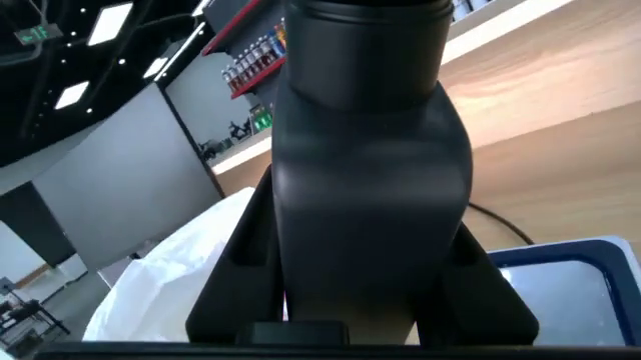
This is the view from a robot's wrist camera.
I'd like the distance from the camera to the bottle at column 366, row 170.
I'd estimate 5.7 centimeters.
I'd like the distance from the camera to the surface at column 407, row 128.
I'd estimate 5.9 centimeters.
I'd like the distance from the camera to the surface at column 495, row 60.
I'd estimate 39.1 centimeters.
I'd like the distance from the camera to the surface at column 302, row 288.
I'd estimate 7.7 centimeters.
